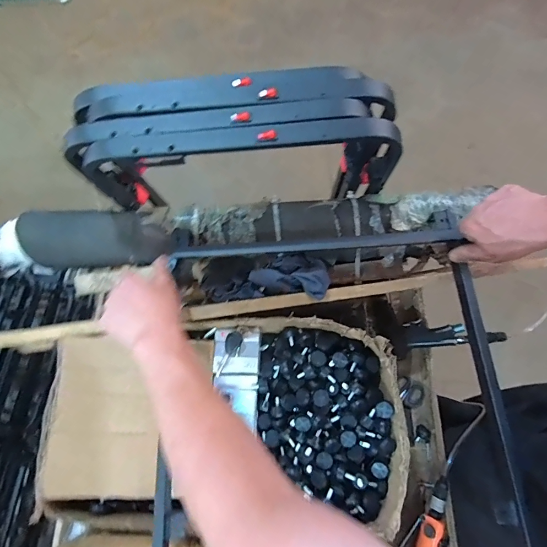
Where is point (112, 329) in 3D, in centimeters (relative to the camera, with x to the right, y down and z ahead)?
(-20.8, 7.3, 47.3)

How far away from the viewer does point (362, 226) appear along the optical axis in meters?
0.666

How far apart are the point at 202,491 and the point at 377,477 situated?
404 mm

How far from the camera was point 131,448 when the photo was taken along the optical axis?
619 mm

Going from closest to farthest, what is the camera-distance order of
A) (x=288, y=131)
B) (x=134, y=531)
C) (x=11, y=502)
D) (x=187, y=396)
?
(x=187, y=396)
(x=288, y=131)
(x=134, y=531)
(x=11, y=502)

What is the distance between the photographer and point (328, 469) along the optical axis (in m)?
0.606

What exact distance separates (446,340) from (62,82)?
209.4 centimetres

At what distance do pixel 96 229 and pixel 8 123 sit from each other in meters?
1.575

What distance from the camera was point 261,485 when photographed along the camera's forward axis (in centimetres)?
31.1

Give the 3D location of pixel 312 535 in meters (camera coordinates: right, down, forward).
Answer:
(0.028, 0.189, 0.265)

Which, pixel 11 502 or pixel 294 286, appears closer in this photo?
pixel 294 286

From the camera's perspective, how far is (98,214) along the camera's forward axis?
2.217ft

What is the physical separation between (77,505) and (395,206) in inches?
28.83

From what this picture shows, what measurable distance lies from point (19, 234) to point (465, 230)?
0.772 meters

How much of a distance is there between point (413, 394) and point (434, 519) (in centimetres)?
21.8

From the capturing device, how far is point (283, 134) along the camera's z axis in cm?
50.2

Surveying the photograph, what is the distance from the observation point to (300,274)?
0.645 m

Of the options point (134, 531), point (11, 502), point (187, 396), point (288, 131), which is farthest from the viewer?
point (11, 502)

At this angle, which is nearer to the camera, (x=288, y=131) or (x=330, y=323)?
(x=288, y=131)

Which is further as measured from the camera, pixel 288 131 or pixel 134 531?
pixel 134 531

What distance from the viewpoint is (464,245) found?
1.829 feet

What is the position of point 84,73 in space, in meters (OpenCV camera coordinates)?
(-0.986, -1.043, 1.920)

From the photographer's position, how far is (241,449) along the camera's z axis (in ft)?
1.127
